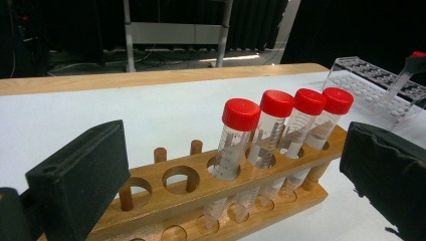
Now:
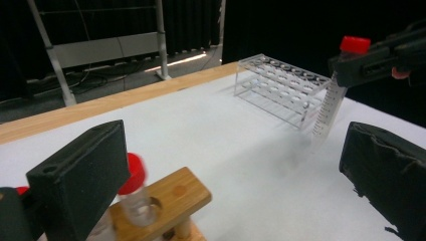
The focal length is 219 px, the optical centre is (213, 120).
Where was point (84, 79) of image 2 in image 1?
[146, 58]
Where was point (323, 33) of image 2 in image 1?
[402, 52]
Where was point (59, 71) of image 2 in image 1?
[130, 46]
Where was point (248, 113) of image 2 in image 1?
hidden
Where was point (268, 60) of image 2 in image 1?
[364, 63]
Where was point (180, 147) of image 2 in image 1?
hidden
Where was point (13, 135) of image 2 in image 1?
[136, 82]
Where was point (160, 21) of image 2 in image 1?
[227, 16]
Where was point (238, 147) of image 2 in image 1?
hidden
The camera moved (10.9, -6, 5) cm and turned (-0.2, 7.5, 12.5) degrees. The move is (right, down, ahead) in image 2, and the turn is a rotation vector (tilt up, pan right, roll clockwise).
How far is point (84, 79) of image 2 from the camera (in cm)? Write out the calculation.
Same point in image 1: (146, 58)
Lens distortion: small
With the camera's turn undone = (146, 58) rotated by (0.2, -7.5, -12.5) degrees = (100, 74)
Parallax in x = 100 - 84 = 16 px
Pixels from centre = 100 - 213 = -113 px
Depth = (focal length · move right - pixels from centre · move ahead) / parallax = (219 · 10.9 - (-113) · 5) / 16 = (2387.1 - (-565)) / 16 = 2952.1 / 16 = 184.5 cm
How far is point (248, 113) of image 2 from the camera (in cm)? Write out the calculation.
Same point in image 1: hidden, so can't triangulate
Depth by eye ≈ 40.3 cm
